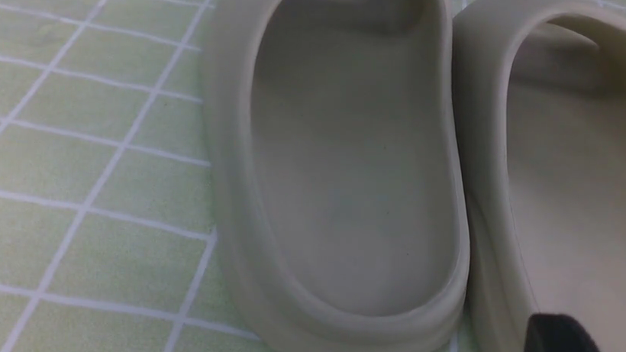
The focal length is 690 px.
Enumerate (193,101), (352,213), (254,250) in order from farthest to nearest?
(193,101) → (352,213) → (254,250)

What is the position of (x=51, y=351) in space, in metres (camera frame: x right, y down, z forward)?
(-0.094, 0.064, 0.257)

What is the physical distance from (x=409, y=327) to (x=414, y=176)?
0.256ft

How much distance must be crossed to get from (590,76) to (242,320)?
0.704ft

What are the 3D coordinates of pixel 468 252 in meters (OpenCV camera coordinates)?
(0.061, 0.030, 0.264)

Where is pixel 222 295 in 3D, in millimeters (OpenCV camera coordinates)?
(-37, 49, 285)

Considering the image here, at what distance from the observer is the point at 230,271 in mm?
277

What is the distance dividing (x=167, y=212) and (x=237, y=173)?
7.2 cm

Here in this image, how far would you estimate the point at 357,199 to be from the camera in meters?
0.306

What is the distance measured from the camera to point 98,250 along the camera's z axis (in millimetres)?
293

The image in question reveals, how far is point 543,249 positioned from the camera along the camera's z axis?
30.1 centimetres

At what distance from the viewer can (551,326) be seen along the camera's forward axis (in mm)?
105

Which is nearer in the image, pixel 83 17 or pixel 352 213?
pixel 352 213

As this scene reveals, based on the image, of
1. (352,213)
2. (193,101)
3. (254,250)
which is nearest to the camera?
(254,250)

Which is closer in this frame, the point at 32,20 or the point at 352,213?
the point at 352,213

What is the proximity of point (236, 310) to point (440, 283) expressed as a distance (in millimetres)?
83

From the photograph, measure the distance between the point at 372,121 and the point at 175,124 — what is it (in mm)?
102

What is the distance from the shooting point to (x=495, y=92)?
27.2cm

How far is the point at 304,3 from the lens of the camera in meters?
0.383

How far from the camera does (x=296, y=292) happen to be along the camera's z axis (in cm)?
23.9

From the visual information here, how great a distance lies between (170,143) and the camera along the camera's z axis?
13.68 inches

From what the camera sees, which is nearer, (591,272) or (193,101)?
(591,272)

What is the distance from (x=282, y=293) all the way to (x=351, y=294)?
0.043 m
